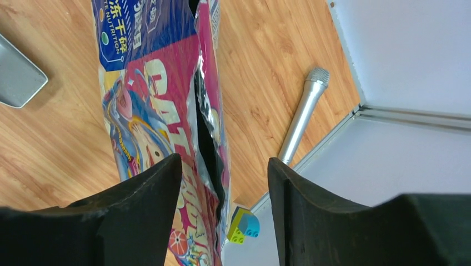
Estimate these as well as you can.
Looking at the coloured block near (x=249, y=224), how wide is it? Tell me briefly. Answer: Close to 4.1 cm.
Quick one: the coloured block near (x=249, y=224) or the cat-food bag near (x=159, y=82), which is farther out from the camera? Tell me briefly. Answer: the coloured block
